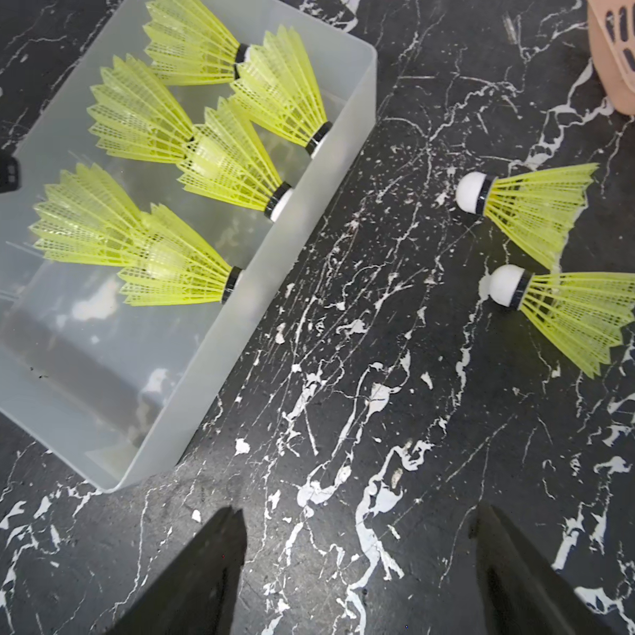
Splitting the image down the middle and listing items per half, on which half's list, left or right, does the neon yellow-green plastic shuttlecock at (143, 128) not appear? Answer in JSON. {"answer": "right"}
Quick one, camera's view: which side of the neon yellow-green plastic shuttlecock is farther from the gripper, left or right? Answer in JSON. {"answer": "left"}
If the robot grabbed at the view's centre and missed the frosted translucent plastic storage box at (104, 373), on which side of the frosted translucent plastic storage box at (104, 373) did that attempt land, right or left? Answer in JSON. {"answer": "right"}
